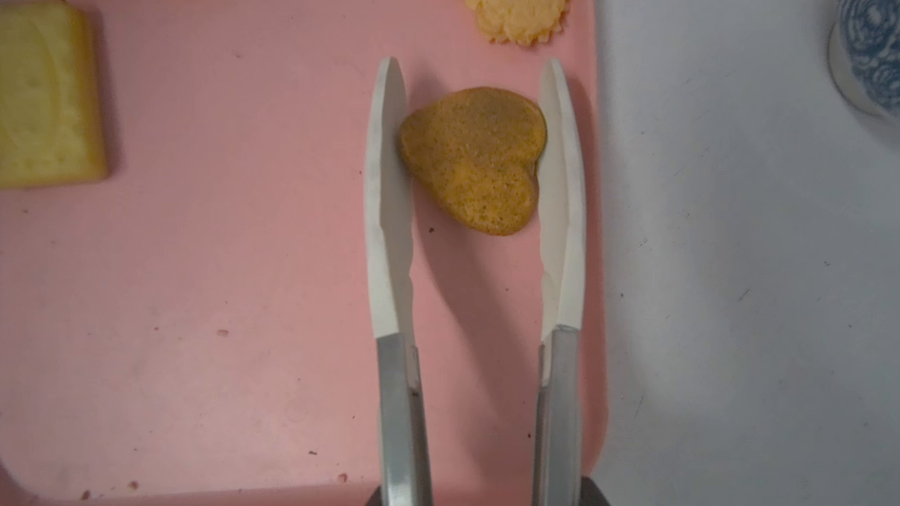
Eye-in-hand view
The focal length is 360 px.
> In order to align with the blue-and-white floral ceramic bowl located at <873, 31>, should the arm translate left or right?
Right.
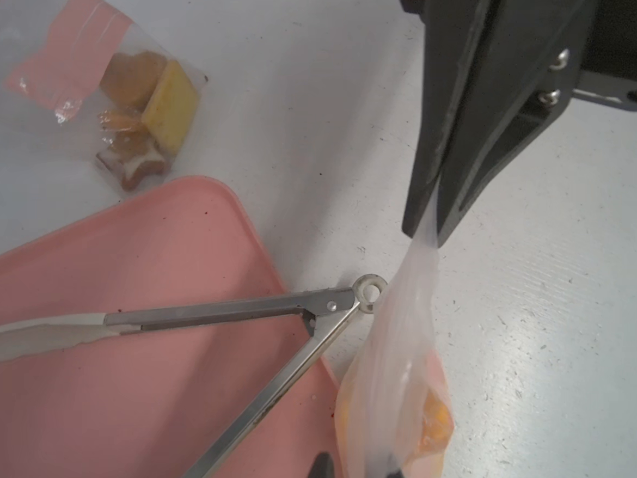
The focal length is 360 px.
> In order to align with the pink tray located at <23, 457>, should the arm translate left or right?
Left.
